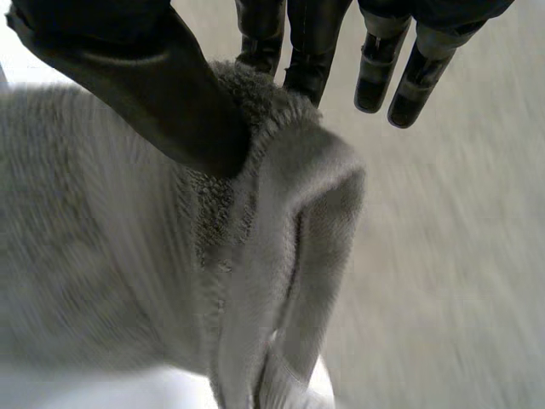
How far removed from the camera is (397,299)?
1.792ft

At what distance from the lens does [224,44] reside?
66.2 cm

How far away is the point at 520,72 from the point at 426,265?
1.017 ft

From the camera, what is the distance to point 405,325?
542mm

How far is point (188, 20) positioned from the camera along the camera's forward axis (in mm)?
695

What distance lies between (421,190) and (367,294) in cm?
19.3

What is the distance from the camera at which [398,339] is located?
1.794 feet

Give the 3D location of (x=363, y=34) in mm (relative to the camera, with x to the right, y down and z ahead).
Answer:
(156, -278, 555)

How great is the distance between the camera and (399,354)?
0.55m

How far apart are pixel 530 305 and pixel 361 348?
257mm

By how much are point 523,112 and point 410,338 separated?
0.38 meters

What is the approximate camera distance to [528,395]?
0.48 metres

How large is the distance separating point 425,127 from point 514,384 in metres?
0.40

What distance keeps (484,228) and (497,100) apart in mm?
188

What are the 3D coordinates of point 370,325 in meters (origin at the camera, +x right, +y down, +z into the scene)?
(0.170, 0.208, 0.565)

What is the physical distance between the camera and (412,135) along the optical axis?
53.1 cm

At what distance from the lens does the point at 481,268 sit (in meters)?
0.50

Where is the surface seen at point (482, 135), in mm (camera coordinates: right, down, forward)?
(315, -98, 493)
